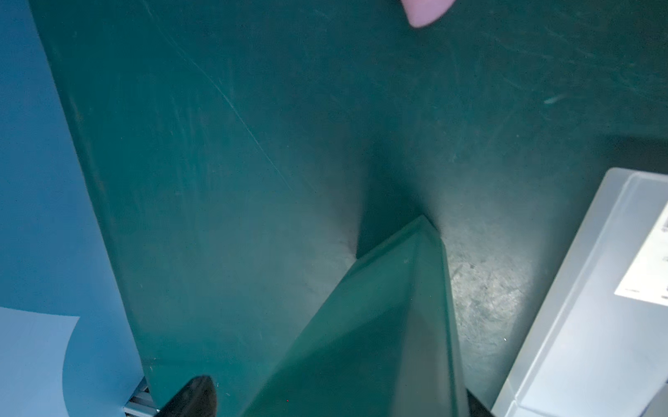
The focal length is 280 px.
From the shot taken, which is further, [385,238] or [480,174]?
[385,238]

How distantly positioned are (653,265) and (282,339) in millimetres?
285

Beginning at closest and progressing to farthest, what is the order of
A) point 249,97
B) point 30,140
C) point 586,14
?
point 586,14, point 249,97, point 30,140

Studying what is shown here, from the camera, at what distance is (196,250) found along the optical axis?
27.6cm

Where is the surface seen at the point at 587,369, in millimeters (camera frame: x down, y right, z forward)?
(105, 176, 198)

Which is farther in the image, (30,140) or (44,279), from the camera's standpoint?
(44,279)

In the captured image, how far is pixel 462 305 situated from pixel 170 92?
0.949 ft

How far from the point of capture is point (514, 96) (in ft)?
0.57

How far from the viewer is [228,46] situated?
0.670 ft

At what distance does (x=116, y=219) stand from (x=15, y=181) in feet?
0.26

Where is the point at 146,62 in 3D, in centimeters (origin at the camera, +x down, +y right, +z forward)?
(-11.1, -15.3, 22.3)

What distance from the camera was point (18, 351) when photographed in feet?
0.85

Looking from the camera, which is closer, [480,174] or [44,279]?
[480,174]

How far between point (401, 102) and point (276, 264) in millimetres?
167

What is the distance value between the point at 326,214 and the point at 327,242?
2.4 centimetres

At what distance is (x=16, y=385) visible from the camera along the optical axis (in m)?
0.27

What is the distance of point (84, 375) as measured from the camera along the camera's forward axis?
0.32 metres

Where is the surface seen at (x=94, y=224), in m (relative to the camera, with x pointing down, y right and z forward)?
(0.016, -0.261, 0.293)

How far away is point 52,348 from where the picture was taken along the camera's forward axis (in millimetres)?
284

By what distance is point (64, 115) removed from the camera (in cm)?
26.0

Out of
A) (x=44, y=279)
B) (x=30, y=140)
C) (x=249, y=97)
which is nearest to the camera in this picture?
(x=249, y=97)

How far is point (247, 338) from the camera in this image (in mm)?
299

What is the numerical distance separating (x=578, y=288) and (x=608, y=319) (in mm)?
27
